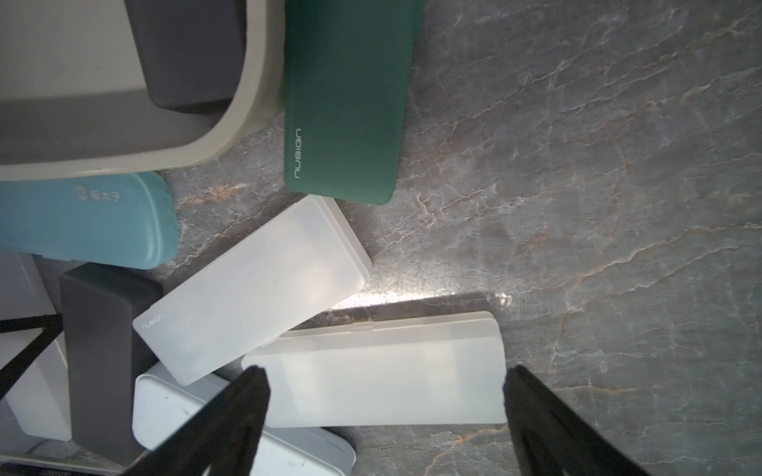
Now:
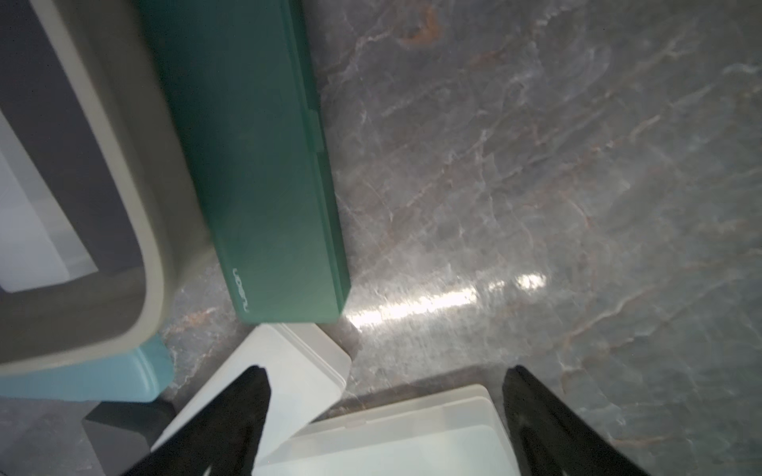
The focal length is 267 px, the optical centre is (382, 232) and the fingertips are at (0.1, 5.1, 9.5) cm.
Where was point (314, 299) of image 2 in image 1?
[369, 179]
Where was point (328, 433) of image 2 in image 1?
[332, 335]
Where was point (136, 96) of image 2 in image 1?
out of view
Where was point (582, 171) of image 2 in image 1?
[634, 120]
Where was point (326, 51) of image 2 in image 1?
out of view
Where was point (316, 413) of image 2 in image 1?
[327, 307]
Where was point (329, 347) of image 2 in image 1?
[358, 244]
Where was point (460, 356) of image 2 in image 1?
[479, 280]
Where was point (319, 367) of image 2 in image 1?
[351, 255]
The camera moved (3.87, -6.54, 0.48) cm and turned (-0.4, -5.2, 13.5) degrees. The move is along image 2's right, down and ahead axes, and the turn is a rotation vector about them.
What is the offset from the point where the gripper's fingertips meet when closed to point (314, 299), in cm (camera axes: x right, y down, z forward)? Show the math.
Same point in image 1: (369, 179)
Lens distortion: small
Without the rotation = (369, 179) rotated by (0.4, 5.2, -13.5) degrees = (381, 179)
Shift in y = 179 − 299 = -120 px
Pixels from centre = 179 − 232 = -53 px
Depth = (focal length × move down − pixels from centre × move ahead) / shift = (267 × (-6.54) − (-53) × 0.48) / (-120) = (-1746.18 − (-25.44)) / (-120) = -1720.74 / (-120) = 14.3 cm
Right of the camera ≈ -3.6 cm
Down from the camera ≈ 3.4 cm
From the fingertips = (right, down, depth) − fingertips = (-3.6, 3.4, 14.3) − (0.1, 5.1, 9.5) = (-3.7, -1.7, 4.8) cm
Between the fingers? no
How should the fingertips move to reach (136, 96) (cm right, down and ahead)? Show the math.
Same point in image 1: out of view, so can't triangulate
Depth ≈ 12.3 cm
Right of the camera ≈ -11.4 cm
Down from the camera ≈ -5.8 cm
From the fingertips = (right, down, depth) − fingertips = (-11.4, -5.8, 12.3) − (0.1, 5.1, 9.5) = (-11.5, -10.9, 2.8) cm
Between the fingers? no
